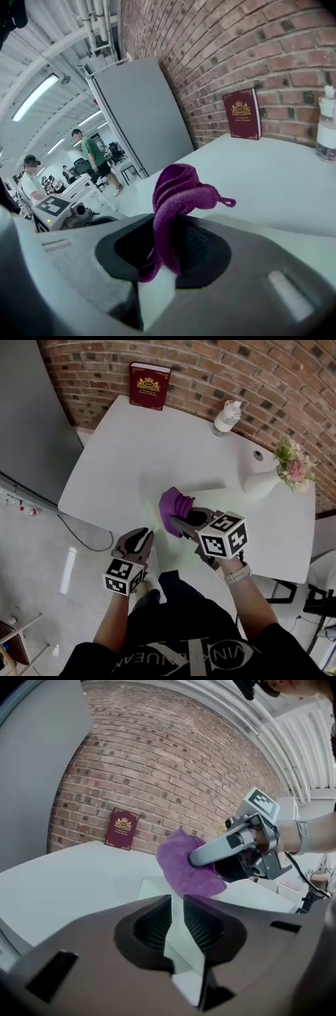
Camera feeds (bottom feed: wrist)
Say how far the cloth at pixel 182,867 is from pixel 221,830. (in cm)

44.5 centimetres

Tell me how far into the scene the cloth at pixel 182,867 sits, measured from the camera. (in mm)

140 millimetres

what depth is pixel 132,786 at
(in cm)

55.4 centimetres

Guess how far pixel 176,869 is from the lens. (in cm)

14.1 centimetres

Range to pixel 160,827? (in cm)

64.8 centimetres

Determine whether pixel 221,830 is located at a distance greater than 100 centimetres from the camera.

no

